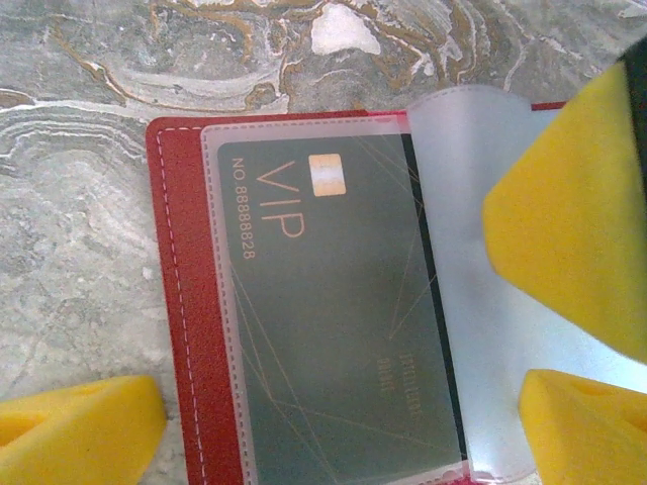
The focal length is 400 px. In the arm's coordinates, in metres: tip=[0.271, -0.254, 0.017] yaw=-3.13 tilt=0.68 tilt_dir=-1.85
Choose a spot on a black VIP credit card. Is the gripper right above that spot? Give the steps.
Black VIP credit card: at (349, 381)
Going straight down, the gripper lands at: (333, 392)
Offset right in the image ≈ 0.004 m
Offset up in the image ≈ 0.002 m
Image right, in the arm's axes = (cos(yaw), sin(yaw)) = (cos(-3.13), sin(-3.13)) = (-1.000, -0.012)
Image up, in the arm's axes = (-sin(yaw), cos(yaw)) = (0.012, -1.000)
Move = offset right × image right + offset up × image up = 0.004 × (-1.000, -0.012) + 0.002 × (0.012, -1.000) = (-0.004, -0.002) m
New position = tip + move = (0.271, -0.254) + (-0.004, -0.002) = (0.267, -0.256) m
Distance to move = √((-0.004)² + (-0.002)²) = 0.004 m
Lined up (within 0.02 m)? 0.004 < 0.02, so yes
